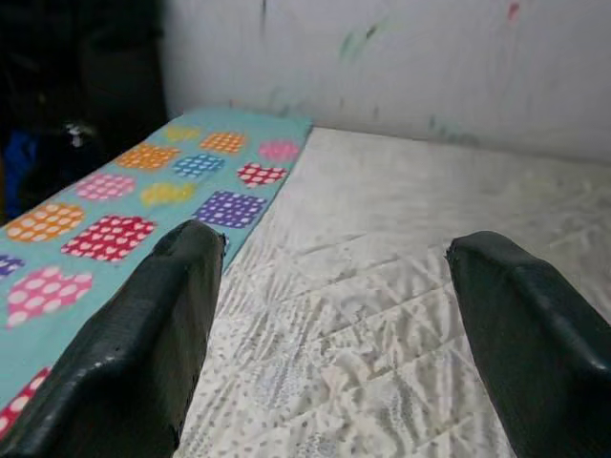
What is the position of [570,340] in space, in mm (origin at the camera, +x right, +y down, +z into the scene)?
(40, 17, 60)

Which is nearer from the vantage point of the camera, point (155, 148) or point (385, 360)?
point (385, 360)

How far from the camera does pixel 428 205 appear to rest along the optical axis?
89.6cm

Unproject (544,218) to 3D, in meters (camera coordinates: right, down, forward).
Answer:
(0.531, -0.023, 0.874)

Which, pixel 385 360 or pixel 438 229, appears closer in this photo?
pixel 385 360

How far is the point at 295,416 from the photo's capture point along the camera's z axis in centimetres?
46.6

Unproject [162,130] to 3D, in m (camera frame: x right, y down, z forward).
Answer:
(-0.439, -0.298, 1.184)

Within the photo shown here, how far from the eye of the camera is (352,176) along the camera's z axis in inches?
39.47

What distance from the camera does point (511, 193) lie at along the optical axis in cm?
96.1

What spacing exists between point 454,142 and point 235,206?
762 mm

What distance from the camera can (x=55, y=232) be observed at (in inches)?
29.77

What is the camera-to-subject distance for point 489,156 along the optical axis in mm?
1154

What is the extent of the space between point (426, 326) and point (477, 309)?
538 mm

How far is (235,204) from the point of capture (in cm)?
86.5

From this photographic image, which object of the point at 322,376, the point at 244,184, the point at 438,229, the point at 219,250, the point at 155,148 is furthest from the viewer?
the point at 155,148

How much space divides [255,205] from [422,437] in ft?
1.846

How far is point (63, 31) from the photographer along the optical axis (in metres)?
0.990

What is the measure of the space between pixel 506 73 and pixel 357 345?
0.956m

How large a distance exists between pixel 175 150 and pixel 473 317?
3.561 ft

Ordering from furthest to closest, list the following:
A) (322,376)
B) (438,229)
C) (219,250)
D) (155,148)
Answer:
(155,148), (438,229), (322,376), (219,250)

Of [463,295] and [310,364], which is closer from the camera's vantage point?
[463,295]

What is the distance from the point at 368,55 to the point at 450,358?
3.117ft

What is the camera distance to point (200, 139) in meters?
1.138
